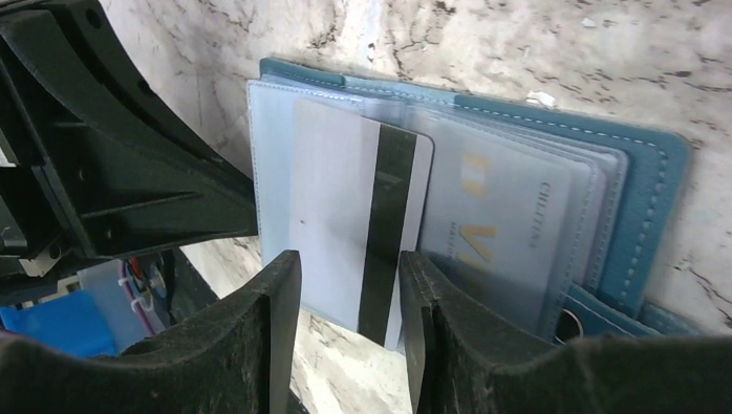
Q: Which has the lower depth value, the point at <511, 376> or the point at <393, 273>?
A: the point at <511, 376>
Q: How far is the point at <72, 187> from where the picture was taken? A rough figure will do.
A: 7 in
Q: From the camera's viewpoint, is the point at <606, 190> closer in than the point at <457, 362>? Reply YES or NO.
A: NO
Q: Can you estimate how far the point at <606, 190> is from the point at <511, 376>? A rough figure will do.
A: 3 in
Q: Camera distance of the point at <406, 90>? A rough figure will do.
A: 5 in
Q: What depth would a depth sensor at the camera report for the point at <408, 208>? A rough figure will do.
A: 6 in
